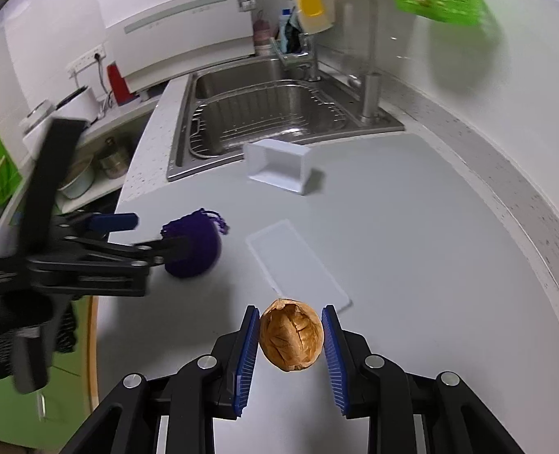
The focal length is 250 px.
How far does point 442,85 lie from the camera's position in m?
0.307

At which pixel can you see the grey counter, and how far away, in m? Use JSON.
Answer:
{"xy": [411, 241], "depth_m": 0.233}

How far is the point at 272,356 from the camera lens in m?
0.110

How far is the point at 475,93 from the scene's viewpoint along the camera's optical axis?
0.247m

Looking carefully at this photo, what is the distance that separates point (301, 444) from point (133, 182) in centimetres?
42.1

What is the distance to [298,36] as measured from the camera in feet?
2.232

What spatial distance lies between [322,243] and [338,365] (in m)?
0.176

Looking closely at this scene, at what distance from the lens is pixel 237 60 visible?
0.865 metres

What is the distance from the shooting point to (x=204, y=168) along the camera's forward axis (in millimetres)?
350

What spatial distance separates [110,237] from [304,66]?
57.3 centimetres

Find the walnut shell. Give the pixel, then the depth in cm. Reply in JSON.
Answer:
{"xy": [290, 334], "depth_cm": 11.5}

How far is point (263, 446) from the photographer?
0.434 ft

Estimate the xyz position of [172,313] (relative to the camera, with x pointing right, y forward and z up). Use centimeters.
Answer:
(-10.2, 21.2, -7.8)

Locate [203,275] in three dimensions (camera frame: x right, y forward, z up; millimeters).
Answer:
(-74, 235, -46)

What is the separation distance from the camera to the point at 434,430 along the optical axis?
0.136ft

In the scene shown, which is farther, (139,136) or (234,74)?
(139,136)

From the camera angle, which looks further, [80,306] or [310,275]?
[80,306]

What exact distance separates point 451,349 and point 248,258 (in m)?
0.207

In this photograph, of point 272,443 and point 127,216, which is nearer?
point 272,443
